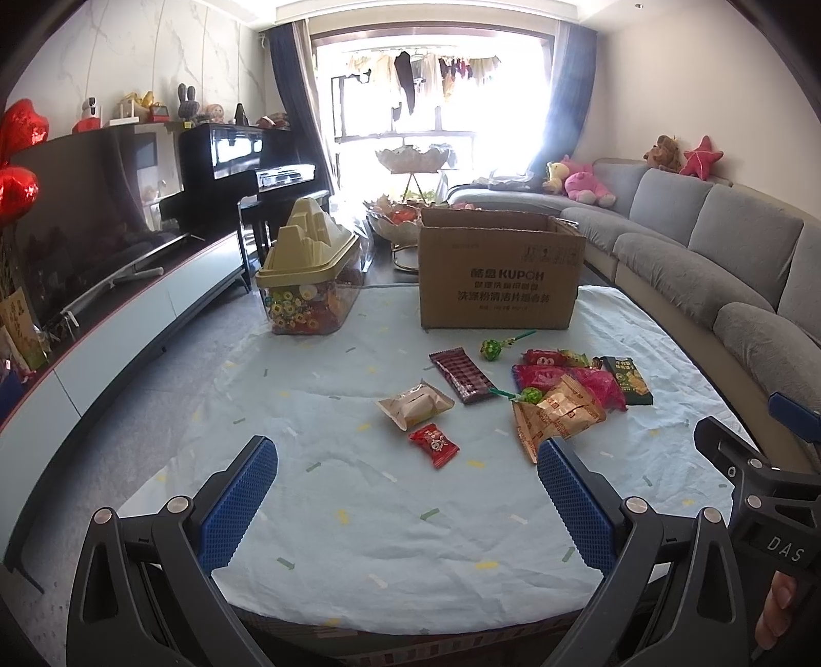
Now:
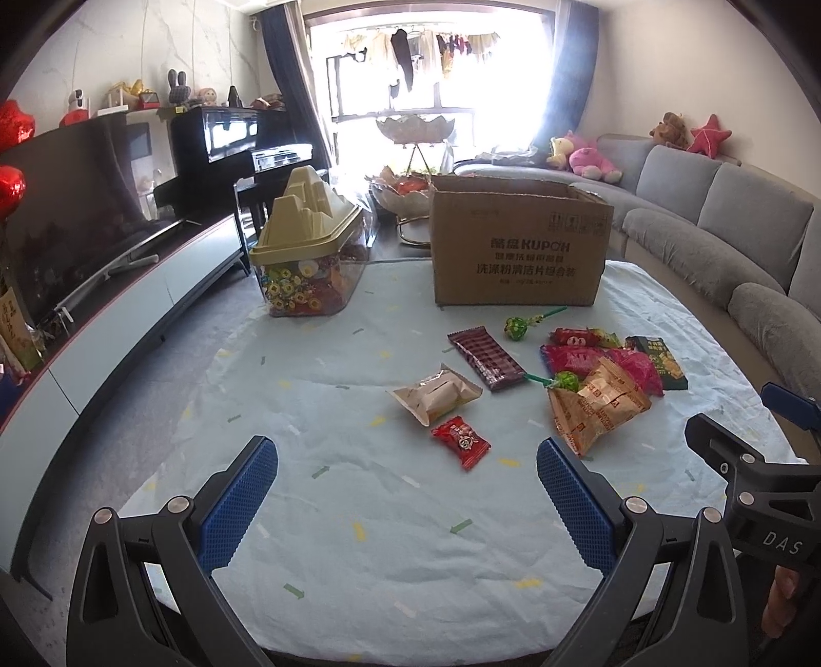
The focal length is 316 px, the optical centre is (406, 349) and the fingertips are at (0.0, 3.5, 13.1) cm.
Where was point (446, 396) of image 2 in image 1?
[422, 406]
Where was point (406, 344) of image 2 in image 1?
[392, 361]
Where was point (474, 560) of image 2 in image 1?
[439, 543]
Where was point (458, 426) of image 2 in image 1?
[431, 431]
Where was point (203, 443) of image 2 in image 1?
[210, 443]
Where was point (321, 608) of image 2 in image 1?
[305, 579]
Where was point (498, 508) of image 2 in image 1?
[463, 501]
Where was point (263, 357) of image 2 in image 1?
[266, 370]
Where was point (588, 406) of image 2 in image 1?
[546, 417]
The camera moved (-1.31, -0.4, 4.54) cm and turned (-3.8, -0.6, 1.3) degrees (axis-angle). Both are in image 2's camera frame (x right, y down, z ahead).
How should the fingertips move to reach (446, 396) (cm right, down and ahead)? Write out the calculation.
Match in image 1: (422, 406)
Lens distortion: small
With the camera's turn undone = (422, 406) rotated by (3.8, 0.6, -1.3) degrees = (426, 384)
Disparity in x = 426 - 446 = -20 px
Pixels from centre = 426 - 406 = 20 px
Depth = (focal length * move right - pixels from centre * move ahead) / disparity = (316 * (-1.31) - 20 * 4.54) / (-20) = (-413.96 - 90.8) / (-20) = -504.76 / (-20) = 25.2 cm
Right of the camera = (x - centre x) * depth / focal length = (446 - 406) * 25.2 / 316 = 3.2 cm
Down from the camera = (y - centre y) * depth / focal length = (396 - 349) * 25.2 / 316 = 3.7 cm
From the fingertips = (right, down, depth) - fingertips = (3.2, 3.7, 25.2) - (0.0, 3.5, 13.1) = (3.2, 0.2, 12.1) cm
Is that point where the fingertips would close? no
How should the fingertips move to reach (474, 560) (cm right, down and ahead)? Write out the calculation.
Match in image 1: (439, 543)
Lens distortion: too large to triangulate
Estimated depth: about 16.0 cm
Right of the camera: about 4.2 cm
Down from the camera: about 13.0 cm
From the fingertips = (right, down, depth) - fingertips = (4.2, 13.0, 16.0) - (0.0, 3.5, 13.1) = (4.2, 9.5, 2.9) cm
Is that point where the fingertips would close? no
